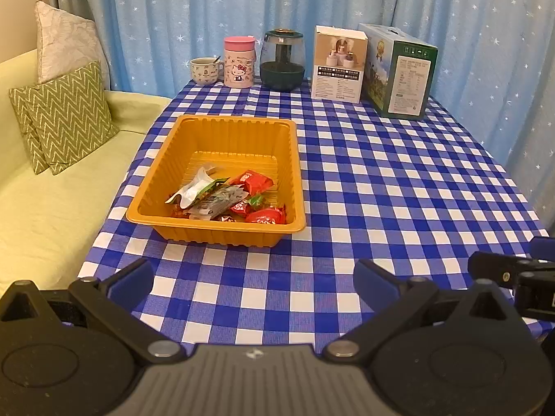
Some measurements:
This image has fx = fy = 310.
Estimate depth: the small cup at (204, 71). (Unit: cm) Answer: 81.0
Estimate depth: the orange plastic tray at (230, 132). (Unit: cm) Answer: 54.3
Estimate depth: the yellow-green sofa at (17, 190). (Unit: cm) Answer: 94.6
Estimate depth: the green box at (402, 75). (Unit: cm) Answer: 63.1
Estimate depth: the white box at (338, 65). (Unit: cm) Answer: 71.3
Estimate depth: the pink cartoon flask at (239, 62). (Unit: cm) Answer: 78.5
